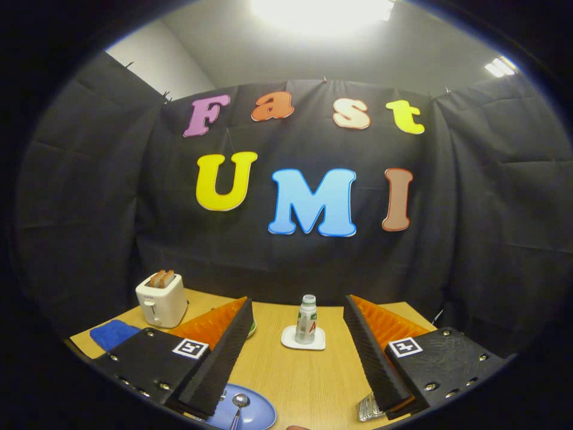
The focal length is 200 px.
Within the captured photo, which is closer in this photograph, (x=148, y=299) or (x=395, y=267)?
(x=148, y=299)

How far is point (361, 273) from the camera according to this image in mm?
690

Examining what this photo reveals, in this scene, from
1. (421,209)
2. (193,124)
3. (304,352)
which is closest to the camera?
(304,352)

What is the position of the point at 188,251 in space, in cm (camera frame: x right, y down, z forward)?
(-45.5, 18.4, 80.8)

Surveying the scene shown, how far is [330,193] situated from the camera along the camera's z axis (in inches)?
27.86

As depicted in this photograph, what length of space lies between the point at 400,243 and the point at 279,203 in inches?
20.01

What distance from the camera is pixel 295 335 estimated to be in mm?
476

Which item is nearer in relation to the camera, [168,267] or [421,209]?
[421,209]

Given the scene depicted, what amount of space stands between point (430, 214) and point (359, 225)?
319mm

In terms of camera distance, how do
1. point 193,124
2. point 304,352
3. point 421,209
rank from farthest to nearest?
1. point 193,124
2. point 421,209
3. point 304,352

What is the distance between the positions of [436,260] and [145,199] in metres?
1.444

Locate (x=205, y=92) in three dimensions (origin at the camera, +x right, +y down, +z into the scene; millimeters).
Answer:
(-475, -789, 822)

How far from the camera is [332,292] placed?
70.6 centimetres

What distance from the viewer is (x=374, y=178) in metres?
0.687

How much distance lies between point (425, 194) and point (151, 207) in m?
1.287

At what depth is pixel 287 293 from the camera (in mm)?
734

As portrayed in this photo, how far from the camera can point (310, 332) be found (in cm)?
46.2

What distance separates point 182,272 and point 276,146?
0.782 m

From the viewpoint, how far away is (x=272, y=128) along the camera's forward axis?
2.470 feet

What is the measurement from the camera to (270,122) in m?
0.755

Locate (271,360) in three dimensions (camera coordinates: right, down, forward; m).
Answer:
(-0.050, 0.431, 0.372)

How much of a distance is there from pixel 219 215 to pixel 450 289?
1084 millimetres

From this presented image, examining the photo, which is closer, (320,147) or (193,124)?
(320,147)
